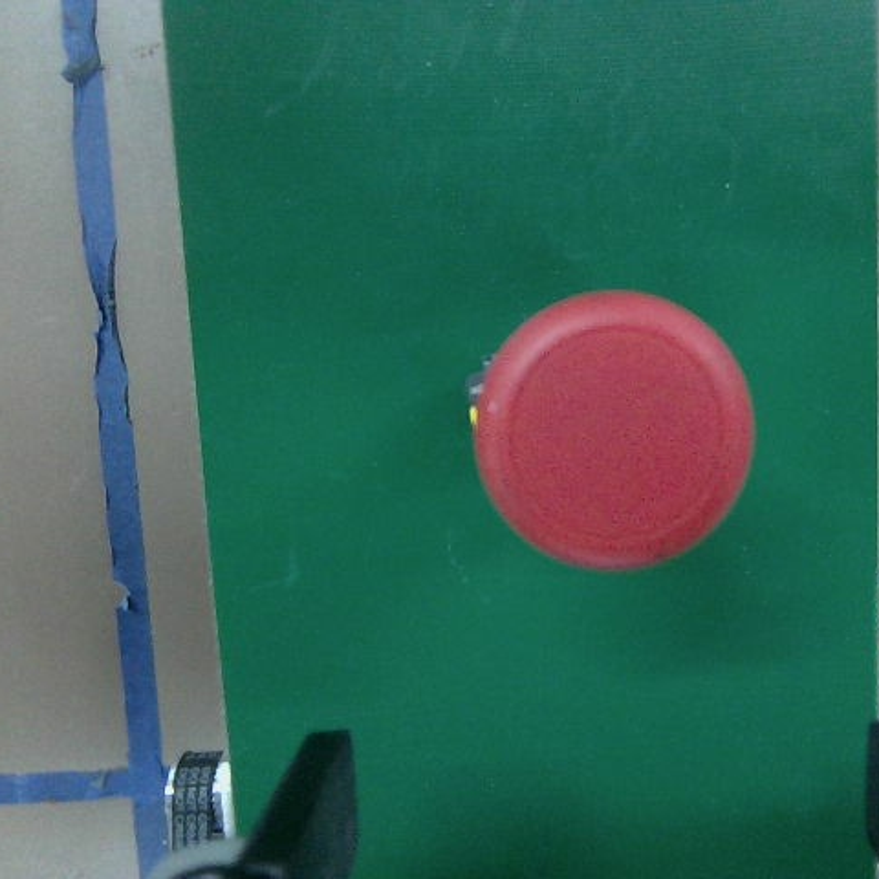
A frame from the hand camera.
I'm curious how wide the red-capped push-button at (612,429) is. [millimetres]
~48 mm.
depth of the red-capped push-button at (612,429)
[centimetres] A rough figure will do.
~14 cm.
